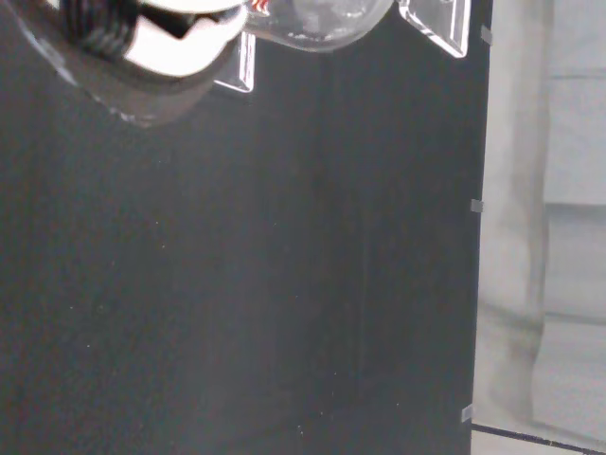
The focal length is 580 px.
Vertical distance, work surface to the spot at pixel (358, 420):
0 mm
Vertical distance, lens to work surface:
302 mm
